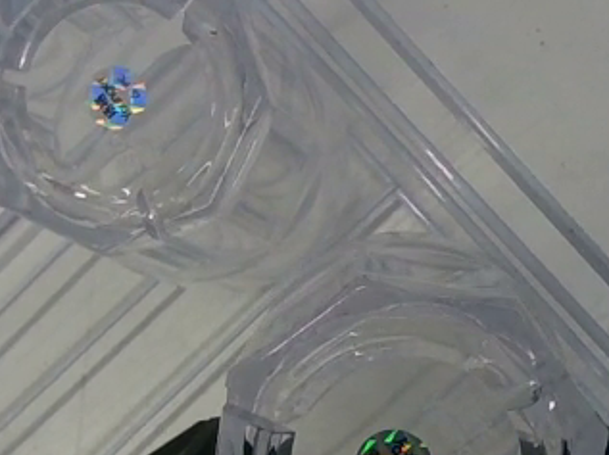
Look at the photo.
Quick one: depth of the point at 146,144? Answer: The camera is 16.6 centimeters from the point at 146,144.
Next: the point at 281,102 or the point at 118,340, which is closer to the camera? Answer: The point at 281,102 is closest.
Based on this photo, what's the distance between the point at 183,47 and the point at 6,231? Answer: ~15.6 centimeters
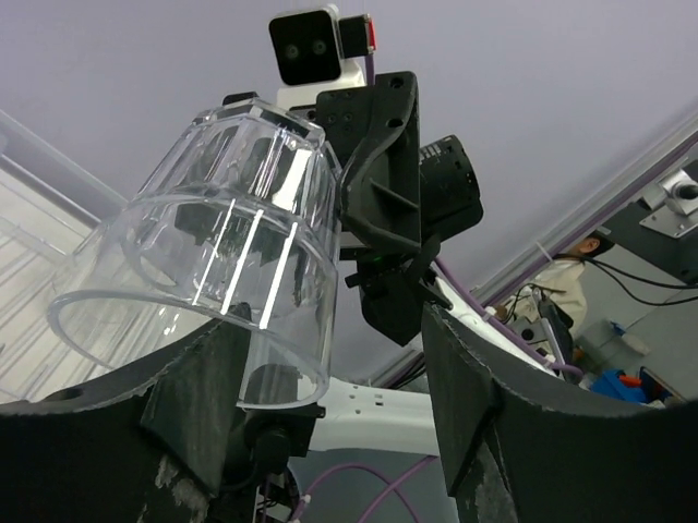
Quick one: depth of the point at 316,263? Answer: The camera is 13.6 centimeters from the point at 316,263.
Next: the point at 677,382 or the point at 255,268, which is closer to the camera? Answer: The point at 255,268 is closest.
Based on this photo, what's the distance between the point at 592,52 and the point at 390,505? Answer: ~67.5 centimeters
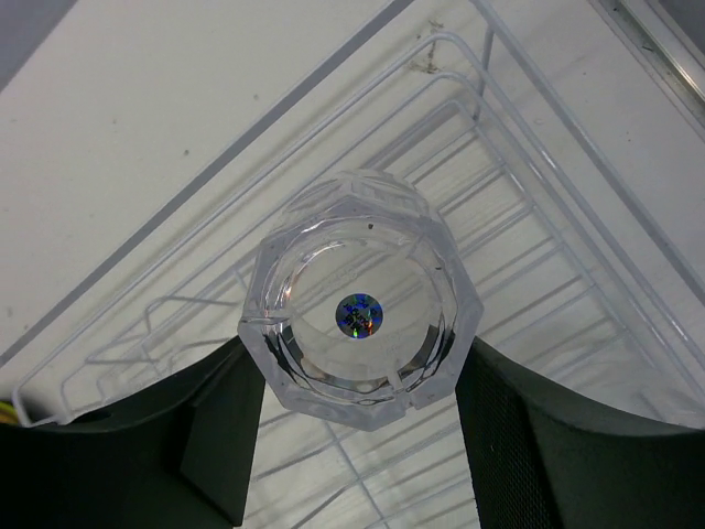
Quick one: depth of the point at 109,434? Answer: The camera is 5.5 centimeters from the point at 109,434.
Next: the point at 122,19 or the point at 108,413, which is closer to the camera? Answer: The point at 108,413 is closest.
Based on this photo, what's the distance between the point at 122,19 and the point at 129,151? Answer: ~11.5 centimeters
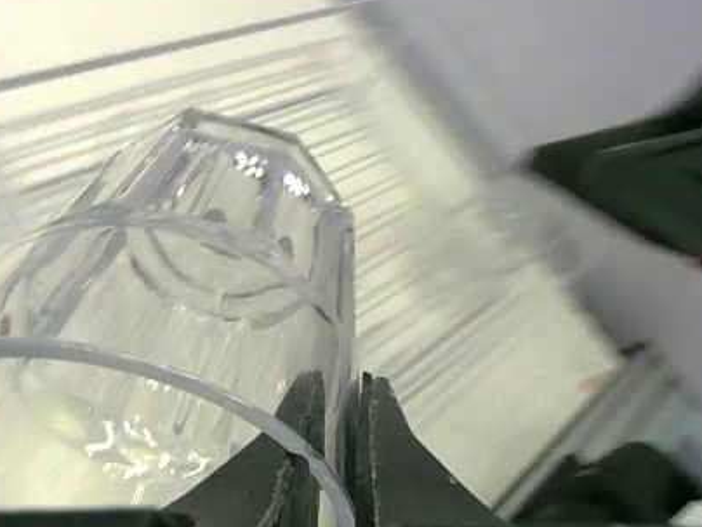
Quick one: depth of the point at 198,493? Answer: The camera is 8.6 centimeters from the point at 198,493.
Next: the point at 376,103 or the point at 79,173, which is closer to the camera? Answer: The point at 79,173 is closest.
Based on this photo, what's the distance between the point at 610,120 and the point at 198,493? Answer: ~66.9 centimeters
